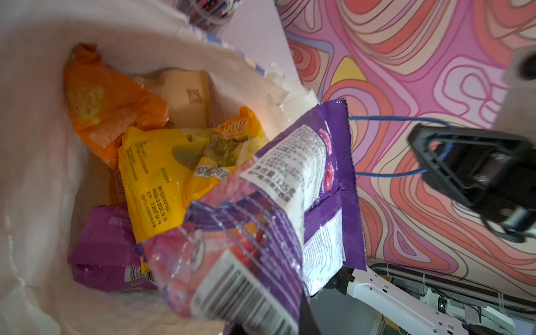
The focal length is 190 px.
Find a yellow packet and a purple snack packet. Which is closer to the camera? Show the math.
Yellow packet: pixel (237, 140), depth: about 23.1 cm
Purple snack packet: pixel (105, 262), depth: about 17.7 cm
Depths: 17.7 < 23.1
Closer to the camera: purple snack packet
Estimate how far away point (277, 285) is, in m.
0.063
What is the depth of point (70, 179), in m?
0.195
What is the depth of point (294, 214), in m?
0.082
